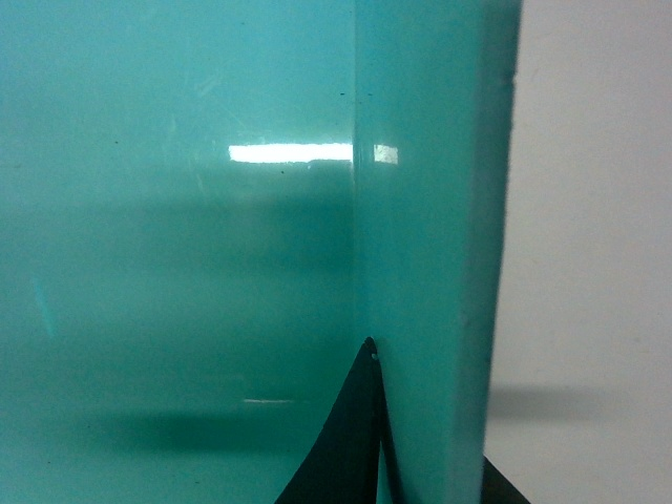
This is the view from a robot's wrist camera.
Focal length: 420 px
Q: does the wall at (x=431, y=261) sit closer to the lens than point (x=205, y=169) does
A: Yes
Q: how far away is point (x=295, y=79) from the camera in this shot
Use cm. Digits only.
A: 12.9
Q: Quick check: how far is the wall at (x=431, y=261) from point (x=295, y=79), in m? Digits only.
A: 0.092
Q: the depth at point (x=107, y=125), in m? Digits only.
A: 0.136
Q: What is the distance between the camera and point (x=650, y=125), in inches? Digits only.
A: 5.3
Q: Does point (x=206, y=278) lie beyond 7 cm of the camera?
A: Yes
